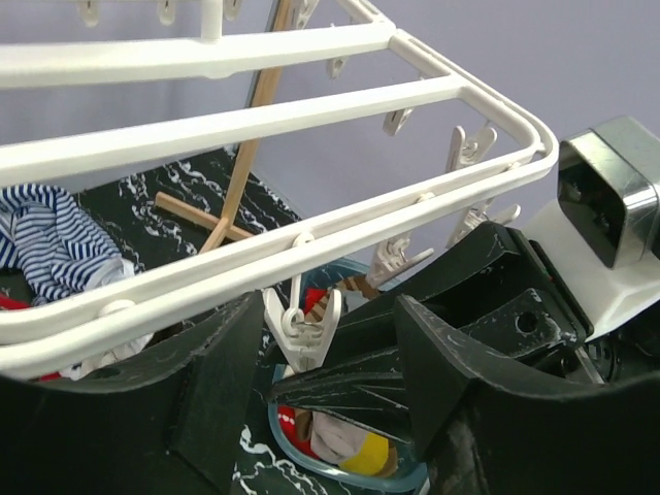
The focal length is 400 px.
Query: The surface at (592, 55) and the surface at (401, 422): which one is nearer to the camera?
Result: The surface at (401, 422) is nearer the lens.
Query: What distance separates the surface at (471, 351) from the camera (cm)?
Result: Roughly 9.1 centimeters.
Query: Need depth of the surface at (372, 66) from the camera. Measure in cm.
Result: About 70.5 centimeters.
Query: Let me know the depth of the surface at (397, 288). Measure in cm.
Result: Looks like 19.1 centimeters.
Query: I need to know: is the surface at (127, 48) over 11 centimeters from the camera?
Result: yes
